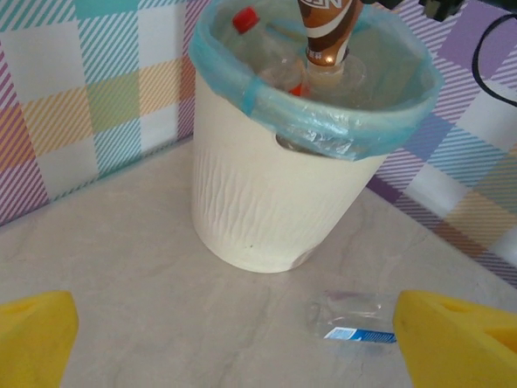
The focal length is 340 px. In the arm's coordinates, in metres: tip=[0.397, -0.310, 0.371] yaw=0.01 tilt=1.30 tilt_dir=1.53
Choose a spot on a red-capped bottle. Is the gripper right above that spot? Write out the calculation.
Red-capped bottle: pixel (246, 21)
Where the gripper would land: below the image
Error right in the image ~ 0.023 m
Error up in the image ~ 0.363 m
Image right, in the arm's axes = (cos(yaw), sin(yaw)) = (cos(0.01), sin(0.01)) = (1.000, 0.010)
Image up, in the arm's axes = (-sin(yaw), cos(yaw)) = (-0.010, 1.000)
Move = error right * image right + error up * image up = 0.023 * (1.000, 0.010) + 0.363 * (-0.010, 1.000) = (0.019, 0.363) m
Goal = tip + move = (0.397, -0.310) + (0.019, 0.363) = (0.416, 0.053) m
Length of the move = sqrt(0.019**2 + 0.363**2) = 0.363 m
Lined up (within 0.02 m)? 0.363 >= 0.02, so no
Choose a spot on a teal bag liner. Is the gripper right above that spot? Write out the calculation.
Teal bag liner: pixel (334, 128)
Where the gripper would land: below the image
Error right in the image ~ 0.094 m
Error up in the image ~ 0.193 m
Image right, in the arm's axes = (cos(yaw), sin(yaw)) = (cos(0.01), sin(0.01)) = (1.000, 0.010)
Image up, in the arm's axes = (-sin(yaw), cos(yaw)) = (-0.010, 1.000)
Move = error right * image right + error up * image up = 0.094 * (1.000, 0.010) + 0.193 * (-0.010, 1.000) = (0.092, 0.194) m
Goal = tip + move = (0.397, -0.310) + (0.092, 0.194) = (0.489, -0.116) m
Length of the move = sqrt(0.092**2 + 0.194**2) = 0.215 m
Lined up (within 0.02 m)? 0.215 >= 0.02, so no
